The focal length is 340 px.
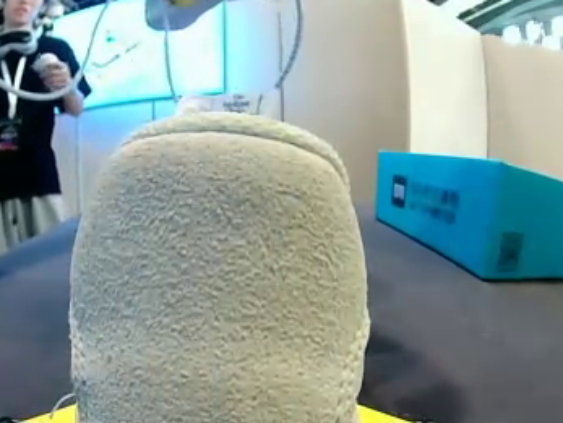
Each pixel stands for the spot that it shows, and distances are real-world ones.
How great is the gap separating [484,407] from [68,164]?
2.079 m

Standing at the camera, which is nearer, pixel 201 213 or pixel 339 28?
pixel 201 213

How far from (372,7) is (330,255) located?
1962mm

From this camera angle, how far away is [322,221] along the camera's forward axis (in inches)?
2.84

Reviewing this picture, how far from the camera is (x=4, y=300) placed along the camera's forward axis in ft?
0.758

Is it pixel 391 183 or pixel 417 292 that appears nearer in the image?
pixel 417 292

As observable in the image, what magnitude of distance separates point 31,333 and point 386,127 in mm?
1750

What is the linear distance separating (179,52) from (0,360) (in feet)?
5.492

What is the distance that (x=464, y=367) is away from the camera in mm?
189

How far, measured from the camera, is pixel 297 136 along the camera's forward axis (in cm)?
7.8

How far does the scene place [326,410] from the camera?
0.202 feet

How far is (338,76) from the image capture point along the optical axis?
5.715ft

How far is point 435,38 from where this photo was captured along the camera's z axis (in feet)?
5.245

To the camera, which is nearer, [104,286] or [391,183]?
[104,286]

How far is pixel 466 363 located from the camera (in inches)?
7.54

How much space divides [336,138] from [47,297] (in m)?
1.710

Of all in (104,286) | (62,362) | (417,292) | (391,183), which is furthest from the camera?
(391,183)

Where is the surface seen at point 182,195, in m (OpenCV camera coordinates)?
(-0.020, -0.004, 0.067)

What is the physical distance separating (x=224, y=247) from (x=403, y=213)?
0.559 m

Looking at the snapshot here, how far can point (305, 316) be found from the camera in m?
0.067

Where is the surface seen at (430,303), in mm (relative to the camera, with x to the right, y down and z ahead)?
(142, 78, 289)

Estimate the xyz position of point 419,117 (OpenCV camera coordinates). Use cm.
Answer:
(71.6, -50.3, 162.4)

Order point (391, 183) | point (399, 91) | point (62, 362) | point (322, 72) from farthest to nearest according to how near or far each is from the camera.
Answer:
point (322, 72)
point (399, 91)
point (391, 183)
point (62, 362)
